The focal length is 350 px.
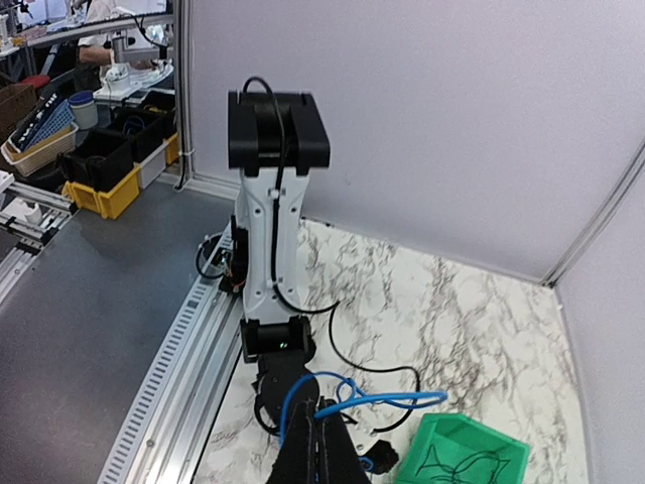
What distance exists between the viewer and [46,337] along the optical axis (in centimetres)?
47.2

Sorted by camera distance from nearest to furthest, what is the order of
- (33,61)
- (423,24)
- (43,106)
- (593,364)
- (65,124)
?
(423,24), (593,364), (43,106), (65,124), (33,61)

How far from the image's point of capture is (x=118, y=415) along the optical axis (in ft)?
1.38

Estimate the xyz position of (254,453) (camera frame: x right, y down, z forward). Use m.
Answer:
(-0.085, 0.304, 0.426)

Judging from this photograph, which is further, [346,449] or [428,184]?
[428,184]

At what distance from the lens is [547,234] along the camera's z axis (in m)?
0.74

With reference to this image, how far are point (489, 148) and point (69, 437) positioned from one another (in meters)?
0.92

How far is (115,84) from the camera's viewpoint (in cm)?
107.6

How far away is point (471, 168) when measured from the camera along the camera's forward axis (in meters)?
0.69

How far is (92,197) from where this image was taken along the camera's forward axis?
2.141 feet

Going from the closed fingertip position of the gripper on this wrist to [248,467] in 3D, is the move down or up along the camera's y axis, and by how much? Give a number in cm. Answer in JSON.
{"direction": "down", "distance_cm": 26.7}

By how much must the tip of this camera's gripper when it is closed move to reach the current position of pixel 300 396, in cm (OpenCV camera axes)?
(-1.4, 9.7, 21.4)

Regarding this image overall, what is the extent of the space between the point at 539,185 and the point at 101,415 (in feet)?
3.13

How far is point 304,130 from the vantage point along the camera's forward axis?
0.30 m

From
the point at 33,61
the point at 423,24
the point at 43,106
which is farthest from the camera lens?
the point at 33,61

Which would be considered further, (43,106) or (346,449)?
(43,106)

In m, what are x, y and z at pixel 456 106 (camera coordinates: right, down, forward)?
(0.279, -0.261, 0.612)

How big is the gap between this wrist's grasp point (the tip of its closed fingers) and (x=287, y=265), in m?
0.26

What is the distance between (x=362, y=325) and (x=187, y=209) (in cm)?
46.0

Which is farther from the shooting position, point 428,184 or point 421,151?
point 428,184

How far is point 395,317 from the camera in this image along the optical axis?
639 mm

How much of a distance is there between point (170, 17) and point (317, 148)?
0.65 metres

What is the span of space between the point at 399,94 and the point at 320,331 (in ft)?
1.55

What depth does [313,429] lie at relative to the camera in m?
0.08

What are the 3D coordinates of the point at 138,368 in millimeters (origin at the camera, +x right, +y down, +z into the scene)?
(-281, 207, 483)

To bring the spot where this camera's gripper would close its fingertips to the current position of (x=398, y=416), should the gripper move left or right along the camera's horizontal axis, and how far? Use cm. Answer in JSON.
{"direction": "right", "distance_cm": 13.4}

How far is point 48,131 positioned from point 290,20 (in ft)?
3.76
